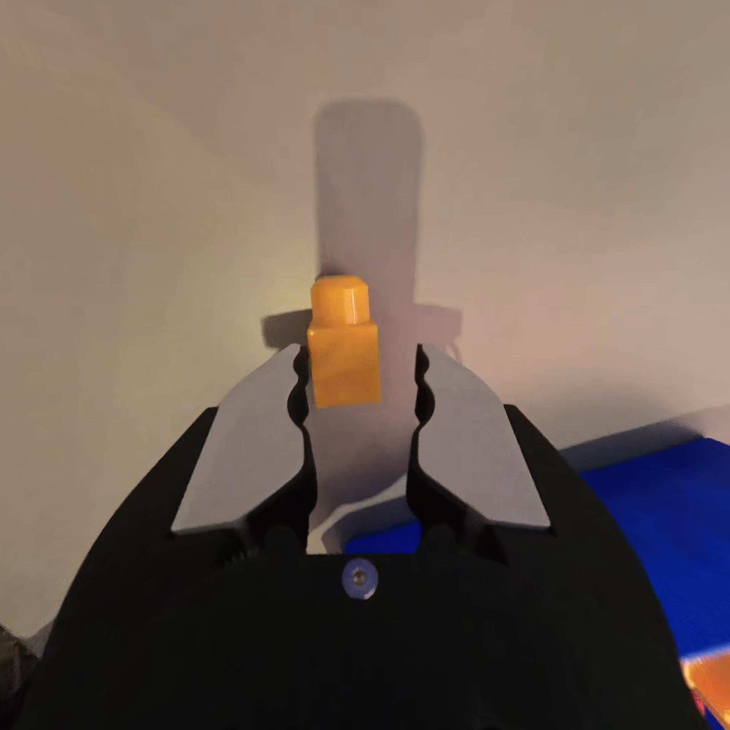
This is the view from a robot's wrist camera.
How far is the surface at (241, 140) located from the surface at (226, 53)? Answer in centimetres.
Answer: About 3.0 centimetres.
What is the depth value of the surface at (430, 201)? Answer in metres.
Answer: 0.149 metres.
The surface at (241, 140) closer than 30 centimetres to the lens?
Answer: Yes.
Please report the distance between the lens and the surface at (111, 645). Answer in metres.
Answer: It's 0.046 metres away.
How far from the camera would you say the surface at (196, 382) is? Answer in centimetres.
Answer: The camera is 16.8 centimetres from the surface at (196, 382).
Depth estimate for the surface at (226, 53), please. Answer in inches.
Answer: Approximately 4.8 inches.
